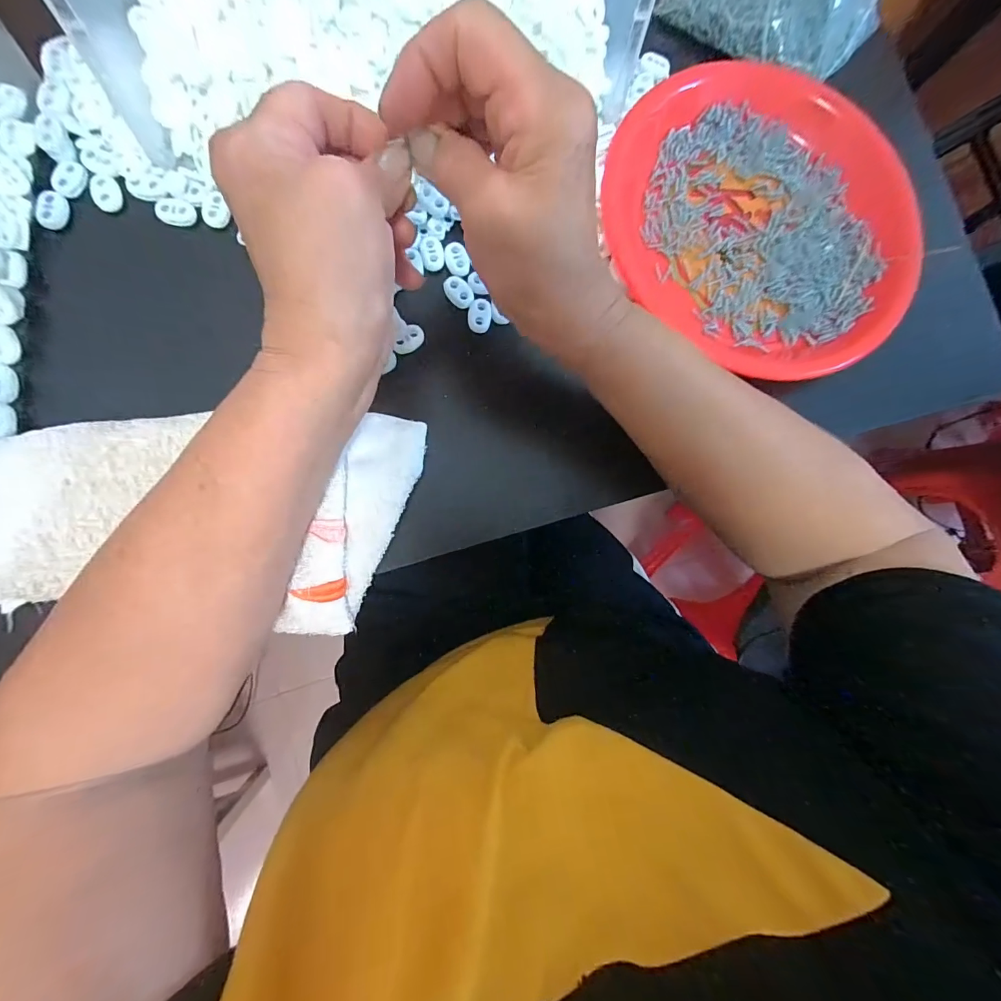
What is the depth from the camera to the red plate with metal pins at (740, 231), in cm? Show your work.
Edges: (600, 221), (922, 221)
Physical size across the line of sight ≈ 23.0 cm
Apparent size = 922 - 600 = 322 px
Focal length ≈ 430 px
Depth = focal length * physical size / apparent size = 430 * 23.0 / 322 = 30.7 cm
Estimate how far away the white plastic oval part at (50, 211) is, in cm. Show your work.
Edges: (52, 190), (52, 231)
Physical size across the line of sight ≈ 2.5 cm
Apparent size = 231 - 190 = 41 px
Depth = focal length * physical size / apparent size = 430 * 2.5 / 41 = 26.2 cm
